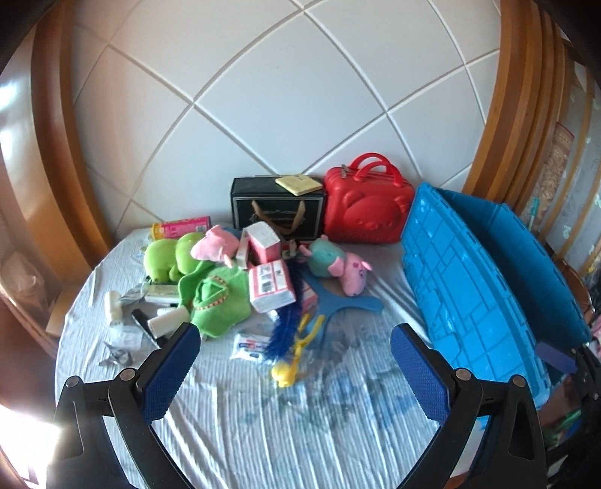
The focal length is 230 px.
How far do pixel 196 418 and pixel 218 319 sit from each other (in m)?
0.228

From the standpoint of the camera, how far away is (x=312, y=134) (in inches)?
25.18

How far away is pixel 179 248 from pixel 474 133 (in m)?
1.056

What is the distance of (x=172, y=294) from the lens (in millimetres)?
531

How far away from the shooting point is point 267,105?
57.5 centimetres

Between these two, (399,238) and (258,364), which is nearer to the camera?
(258,364)

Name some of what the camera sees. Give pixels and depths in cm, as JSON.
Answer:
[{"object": "green plush", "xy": [169, 256], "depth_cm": 57.5}, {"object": "yellow clip", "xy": [297, 357], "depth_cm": 44.0}, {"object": "red case", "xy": [366, 211], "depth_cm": 64.1}, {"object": "blue feather brush", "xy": [286, 324], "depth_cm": 47.1}, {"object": "tabletop", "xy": [301, 433], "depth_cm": 35.8}, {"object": "green cloth", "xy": [216, 301], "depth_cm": 48.1}]

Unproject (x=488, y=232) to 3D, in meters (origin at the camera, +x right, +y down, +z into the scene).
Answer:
(0.600, -0.071, 0.540)

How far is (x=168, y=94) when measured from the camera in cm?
50.6

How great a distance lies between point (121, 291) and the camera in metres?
0.541

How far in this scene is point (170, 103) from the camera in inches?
20.84

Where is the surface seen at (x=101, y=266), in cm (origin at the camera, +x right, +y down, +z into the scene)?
(-67.8, 3.9, 59.1)

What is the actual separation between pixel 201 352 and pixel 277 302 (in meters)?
0.214

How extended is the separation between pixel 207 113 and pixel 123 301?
0.594 meters

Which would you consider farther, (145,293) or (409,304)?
(409,304)

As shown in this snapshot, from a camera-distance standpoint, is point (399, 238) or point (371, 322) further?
point (399, 238)

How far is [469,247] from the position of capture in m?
0.374

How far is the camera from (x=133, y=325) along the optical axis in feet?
1.553
